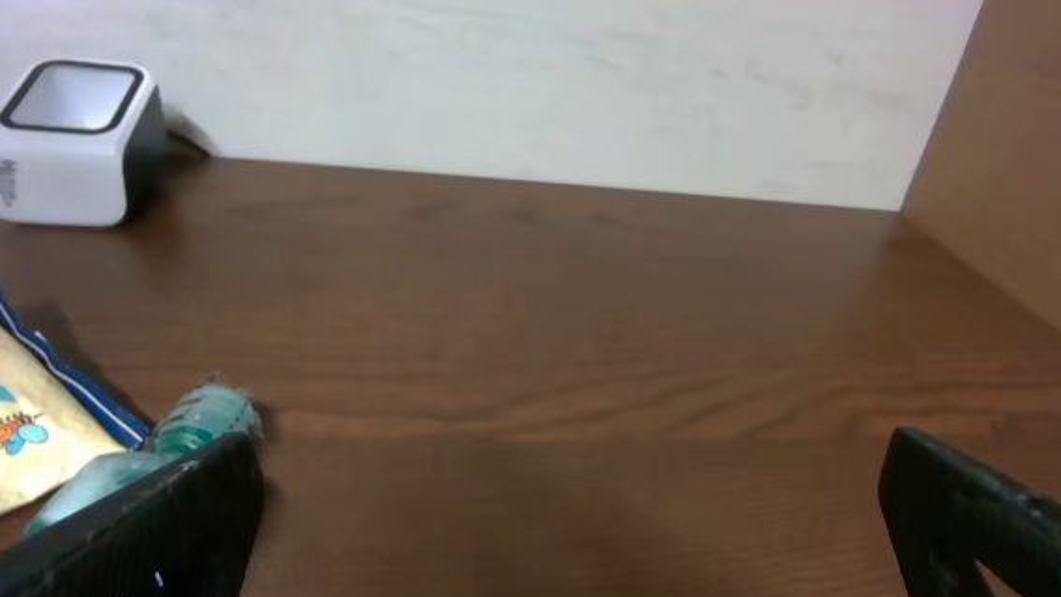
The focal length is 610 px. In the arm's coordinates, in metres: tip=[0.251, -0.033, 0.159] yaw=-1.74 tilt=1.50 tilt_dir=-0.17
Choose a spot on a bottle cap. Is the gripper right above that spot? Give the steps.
Bottle cap: at (201, 416)
Going straight down, the gripper lands: below the image
Gap right in the image ≈ -0.138 m
Gap up in the image ≈ 0.121 m
Image right, in the arm's axes = (cos(yaw), sin(yaw)) = (cos(-1.74), sin(-1.74)) = (-0.168, -0.986)
Image up, in the arm's axes = (-sin(yaw), cos(yaw)) = (0.986, -0.168)
Move = gap right × image right + gap up × image up = -0.138 × (-0.168, -0.986) + 0.121 × (0.986, -0.168) = (0.142, 0.116) m
New position = tip + move = (0.251, -0.033) + (0.142, 0.116) = (0.393, 0.083) m
Length of the move = √(0.142² + 0.116²) = 0.183 m
Lined up (within 0.02 m)? 0.183 ≥ 0.02, so no
